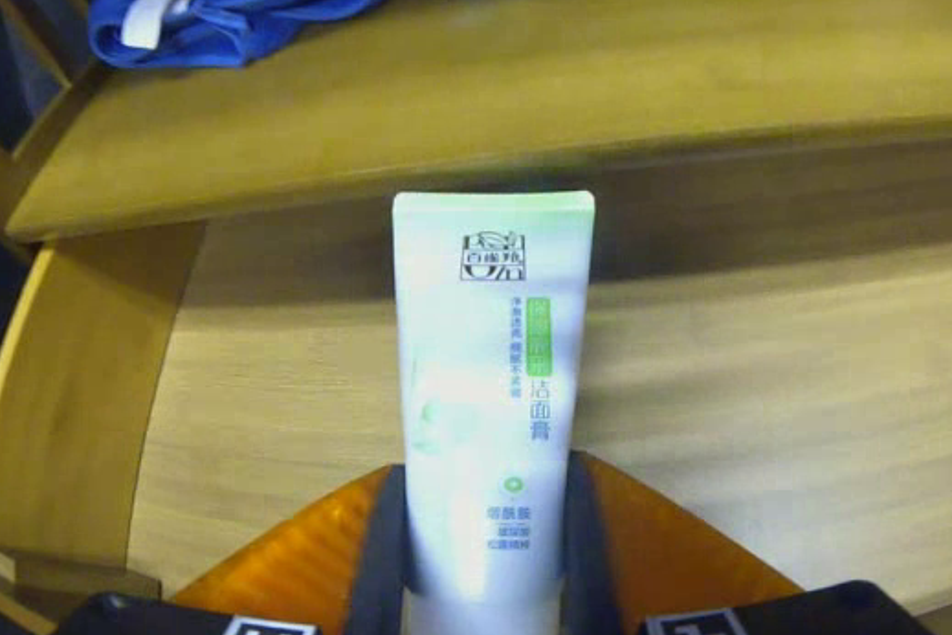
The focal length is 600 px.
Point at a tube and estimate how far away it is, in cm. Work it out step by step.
Position in the image: (490, 245)
Endpoints: (406, 440), (570, 438)
Span in the image = √((570 − 406)² + (440 − 438)²) = 164 px
Real span ≈ 3.3 cm
Depth = focal length × real span / span in the image = 600 × 3.3 / 164 = 12.1 cm
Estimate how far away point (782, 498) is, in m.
0.174
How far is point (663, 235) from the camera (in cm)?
25.5
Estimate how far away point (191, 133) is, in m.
0.233
